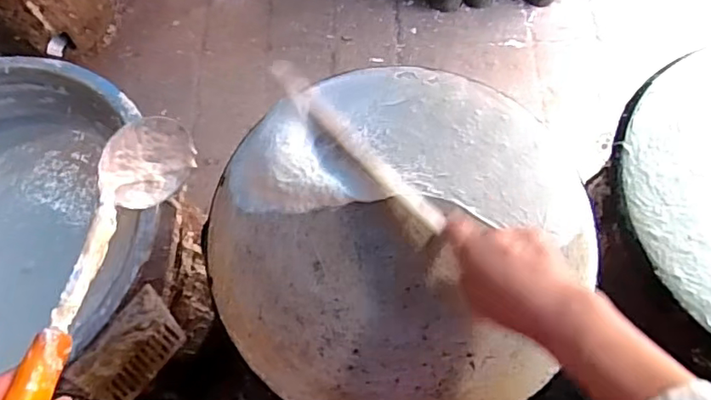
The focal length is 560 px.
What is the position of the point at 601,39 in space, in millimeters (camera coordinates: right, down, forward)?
(726, -474, 1600)

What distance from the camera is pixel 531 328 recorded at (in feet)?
1.371

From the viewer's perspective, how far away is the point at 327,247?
54.6cm

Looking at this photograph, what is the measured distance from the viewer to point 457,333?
0.516 meters

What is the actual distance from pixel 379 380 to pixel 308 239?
14.3 cm

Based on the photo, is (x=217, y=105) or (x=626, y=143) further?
(x=217, y=105)

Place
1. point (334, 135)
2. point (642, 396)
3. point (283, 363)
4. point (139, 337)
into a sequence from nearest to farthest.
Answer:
point (642, 396) < point (283, 363) < point (334, 135) < point (139, 337)

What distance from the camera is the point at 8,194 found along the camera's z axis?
0.912 metres

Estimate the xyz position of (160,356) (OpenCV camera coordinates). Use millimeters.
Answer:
(-283, 225, 843)

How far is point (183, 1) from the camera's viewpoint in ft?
5.798

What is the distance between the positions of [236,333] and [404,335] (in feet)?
0.510

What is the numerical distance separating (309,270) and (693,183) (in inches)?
15.06

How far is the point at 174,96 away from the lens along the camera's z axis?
1.628 m

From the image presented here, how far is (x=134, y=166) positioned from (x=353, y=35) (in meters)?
1.214

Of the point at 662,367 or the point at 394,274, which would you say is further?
the point at 394,274

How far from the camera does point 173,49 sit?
1.693 metres

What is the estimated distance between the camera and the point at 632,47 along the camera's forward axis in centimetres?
155.9

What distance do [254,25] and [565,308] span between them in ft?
4.980

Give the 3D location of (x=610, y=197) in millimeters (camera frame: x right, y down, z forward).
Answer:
(274, -3, 599)

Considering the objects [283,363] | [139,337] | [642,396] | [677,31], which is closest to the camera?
[642,396]

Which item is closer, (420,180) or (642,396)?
(642,396)

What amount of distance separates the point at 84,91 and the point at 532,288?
72.9 cm

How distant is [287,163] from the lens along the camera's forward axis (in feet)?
1.859
